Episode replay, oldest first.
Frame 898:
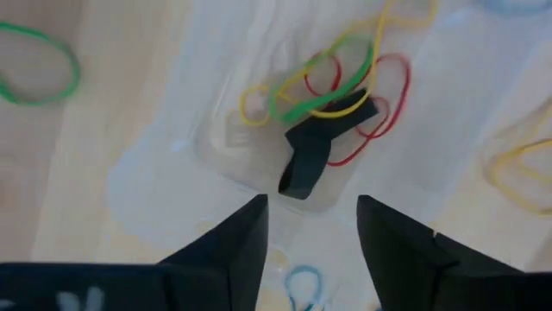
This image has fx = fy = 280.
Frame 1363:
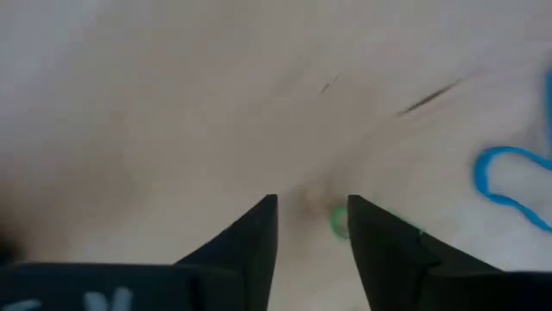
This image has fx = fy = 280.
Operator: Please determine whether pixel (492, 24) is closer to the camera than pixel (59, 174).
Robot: Yes
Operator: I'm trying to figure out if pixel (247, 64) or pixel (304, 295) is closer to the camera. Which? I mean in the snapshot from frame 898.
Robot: Pixel (247, 64)
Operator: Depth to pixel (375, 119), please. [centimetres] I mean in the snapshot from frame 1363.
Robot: 14.9 cm
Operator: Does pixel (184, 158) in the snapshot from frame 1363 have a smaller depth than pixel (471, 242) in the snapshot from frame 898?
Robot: Yes
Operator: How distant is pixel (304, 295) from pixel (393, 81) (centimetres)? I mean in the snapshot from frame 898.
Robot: 18.1 cm
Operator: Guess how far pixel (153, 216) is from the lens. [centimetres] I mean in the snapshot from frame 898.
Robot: 21.4 cm
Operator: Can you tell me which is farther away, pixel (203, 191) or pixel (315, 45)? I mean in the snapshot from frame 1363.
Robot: Pixel (203, 191)
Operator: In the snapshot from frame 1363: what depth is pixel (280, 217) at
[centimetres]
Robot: 16.8 cm
